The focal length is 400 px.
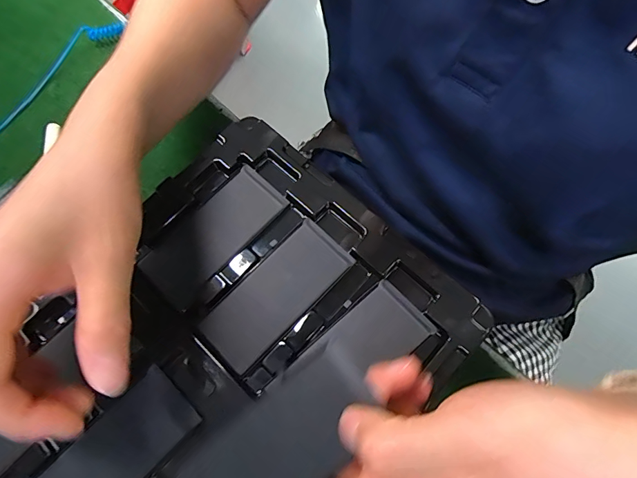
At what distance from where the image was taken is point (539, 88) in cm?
18.8

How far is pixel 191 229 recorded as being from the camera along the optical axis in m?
0.26

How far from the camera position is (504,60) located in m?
0.19

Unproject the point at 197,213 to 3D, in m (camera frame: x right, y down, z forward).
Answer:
(-0.081, -0.017, 0.267)

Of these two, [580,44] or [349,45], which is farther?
[349,45]

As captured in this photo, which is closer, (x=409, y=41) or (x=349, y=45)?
(x=409, y=41)

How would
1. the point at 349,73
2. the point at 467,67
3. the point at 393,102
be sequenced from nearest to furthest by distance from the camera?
the point at 467,67, the point at 393,102, the point at 349,73

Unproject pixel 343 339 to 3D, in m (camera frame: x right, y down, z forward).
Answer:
(0.015, 0.060, 0.238)

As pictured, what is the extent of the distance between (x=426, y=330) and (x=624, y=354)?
0.58 m

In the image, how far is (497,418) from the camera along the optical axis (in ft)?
0.43

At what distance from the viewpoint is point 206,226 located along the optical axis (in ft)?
0.87

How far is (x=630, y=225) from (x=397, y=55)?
182 millimetres

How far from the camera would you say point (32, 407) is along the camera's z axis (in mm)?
157

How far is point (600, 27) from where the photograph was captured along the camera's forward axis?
16.2cm

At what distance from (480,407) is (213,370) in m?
0.16

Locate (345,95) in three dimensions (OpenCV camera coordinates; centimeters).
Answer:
(2.2, -11.6, 31.9)

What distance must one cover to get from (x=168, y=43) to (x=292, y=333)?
8.10 inches

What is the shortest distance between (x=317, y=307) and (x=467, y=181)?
126mm

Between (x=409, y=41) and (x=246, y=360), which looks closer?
(x=409, y=41)

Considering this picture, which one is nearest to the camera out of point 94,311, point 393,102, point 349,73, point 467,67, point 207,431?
point 94,311

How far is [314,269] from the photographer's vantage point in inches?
9.95

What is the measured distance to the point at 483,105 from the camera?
0.21 meters

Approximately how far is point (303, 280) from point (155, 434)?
120 mm
